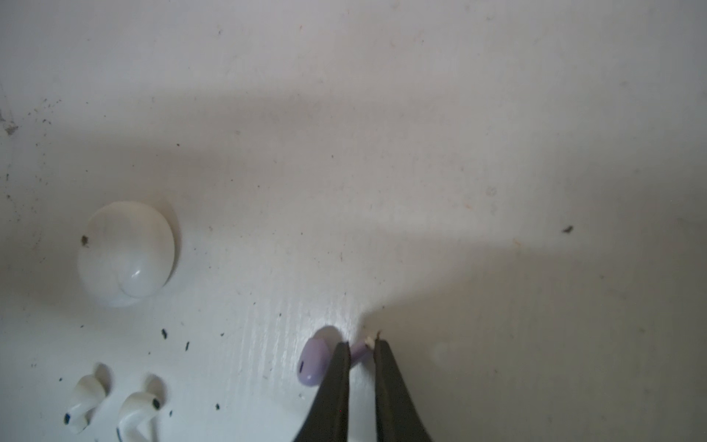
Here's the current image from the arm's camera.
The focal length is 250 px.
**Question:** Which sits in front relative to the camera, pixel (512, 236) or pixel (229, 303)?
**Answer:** pixel (512, 236)

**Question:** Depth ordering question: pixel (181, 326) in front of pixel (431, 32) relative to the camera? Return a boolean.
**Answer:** false

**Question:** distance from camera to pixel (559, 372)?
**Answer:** about 85 mm

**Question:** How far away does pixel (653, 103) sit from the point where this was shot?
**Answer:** about 82 mm

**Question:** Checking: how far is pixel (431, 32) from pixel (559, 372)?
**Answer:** about 129 mm

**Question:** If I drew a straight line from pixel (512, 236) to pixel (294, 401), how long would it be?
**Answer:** about 112 mm

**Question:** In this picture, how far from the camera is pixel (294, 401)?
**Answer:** about 110 mm

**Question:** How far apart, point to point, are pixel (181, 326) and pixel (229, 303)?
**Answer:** about 32 mm

